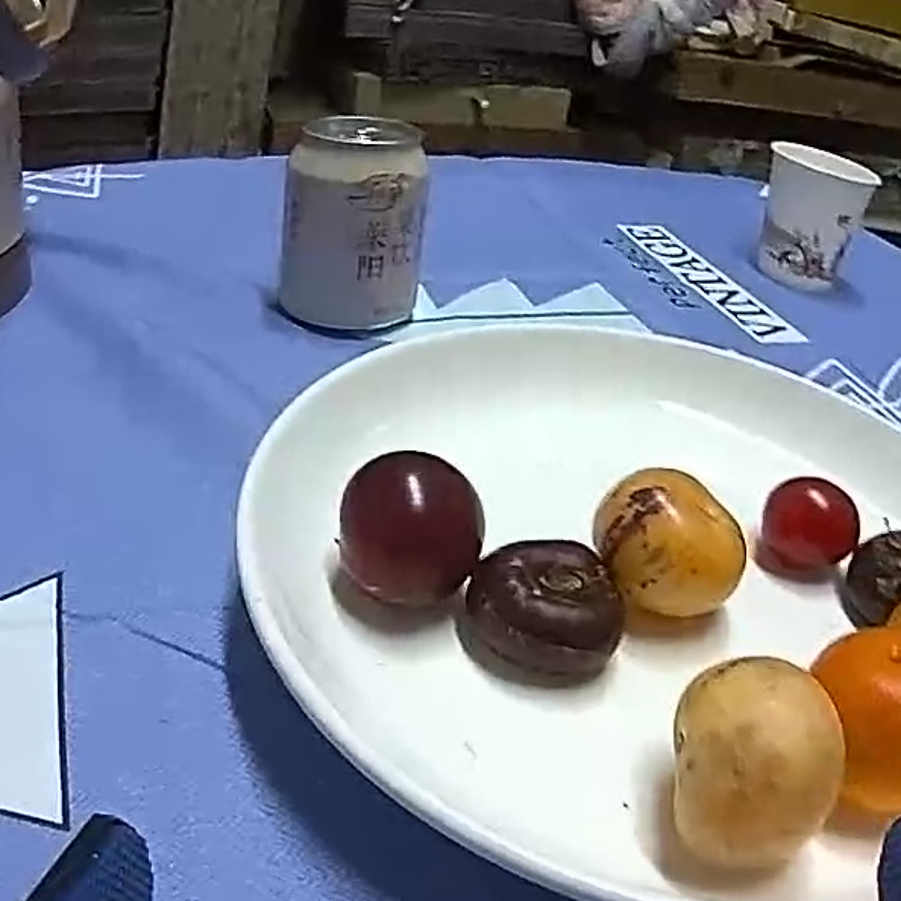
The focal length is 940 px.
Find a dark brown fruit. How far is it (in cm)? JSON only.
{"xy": [542, 605], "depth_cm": 23.3}
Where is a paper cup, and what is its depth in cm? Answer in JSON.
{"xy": [819, 196], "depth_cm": 52.2}
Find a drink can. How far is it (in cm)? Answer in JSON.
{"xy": [357, 175], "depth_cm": 36.2}
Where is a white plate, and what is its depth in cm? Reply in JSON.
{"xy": [551, 777], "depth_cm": 21.7}
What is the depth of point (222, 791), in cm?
20.8
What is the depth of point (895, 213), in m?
1.61
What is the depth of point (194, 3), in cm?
111.5
